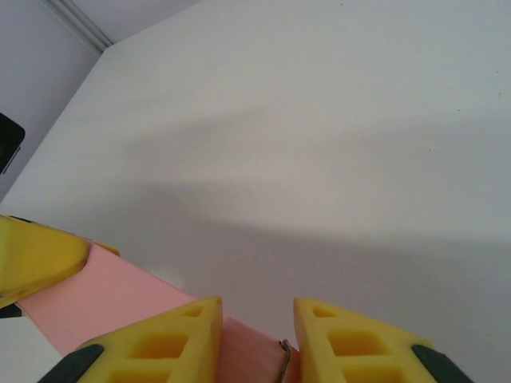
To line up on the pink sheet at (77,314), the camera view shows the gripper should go down.
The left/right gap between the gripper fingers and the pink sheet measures 7 centimetres left.
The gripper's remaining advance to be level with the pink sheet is 2 centimetres.
